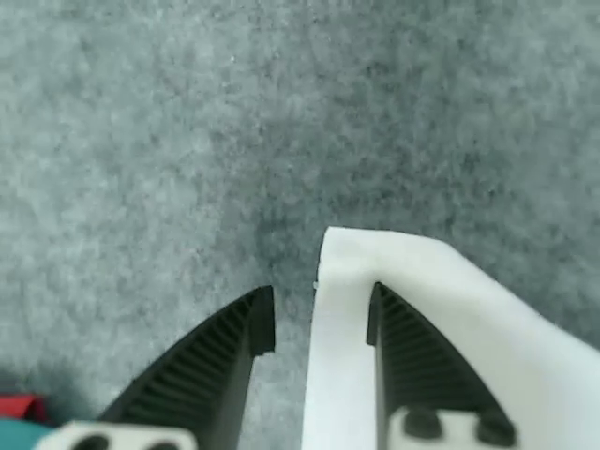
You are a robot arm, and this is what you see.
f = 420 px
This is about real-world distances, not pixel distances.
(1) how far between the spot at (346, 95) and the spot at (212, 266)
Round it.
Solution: 7 centimetres.
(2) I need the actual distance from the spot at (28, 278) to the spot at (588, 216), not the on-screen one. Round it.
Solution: 17 centimetres.
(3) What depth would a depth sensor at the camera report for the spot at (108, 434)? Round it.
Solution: 7 centimetres.
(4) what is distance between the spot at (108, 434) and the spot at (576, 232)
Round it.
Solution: 13 centimetres.
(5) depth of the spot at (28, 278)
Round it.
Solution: 14 centimetres.
